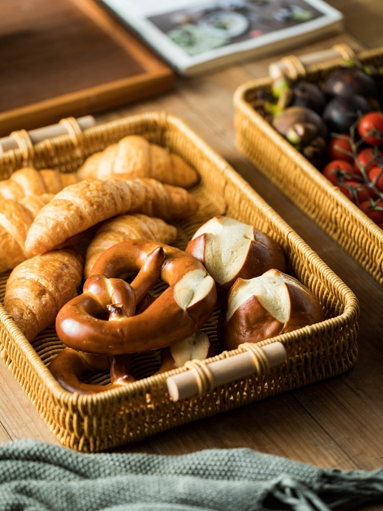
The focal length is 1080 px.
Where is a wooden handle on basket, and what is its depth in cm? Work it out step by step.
Location: (224, 370)
Endpoints: (167, 390), (285, 350)
Apparent span = √((285 - 167)² + (390 - 350)²) = 125 px
True span ≈ 8.6 cm
Distance from the camera = focal length × true span / apparent span = 1080 × 8.6 / 125 = 74.3 cm
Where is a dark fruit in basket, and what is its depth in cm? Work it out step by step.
Location: (303, 132)
Endpoints: (284, 110), (324, 157)
Apparent span = √((324 - 284)² + (157 - 110)²) = 62 px
True span ≈ 5.6 cm
Distance from the camera = focal length × true span / apparent span = 1080 × 5.6 / 62 = 97.5 cm
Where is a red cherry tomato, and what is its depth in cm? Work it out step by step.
Location: (340, 171)
Endpoints: (323, 169), (361, 175)
Apparent span = √((361 - 323)² + (175 - 169)²) = 38 px
True span ≈ 3.4 cm
Distance from the camera = focal length × true span / apparent span = 1080 × 3.4 / 38 = 96.6 cm
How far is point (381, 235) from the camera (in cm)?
87.1
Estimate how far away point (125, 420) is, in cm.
76.1
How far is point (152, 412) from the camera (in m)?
0.766
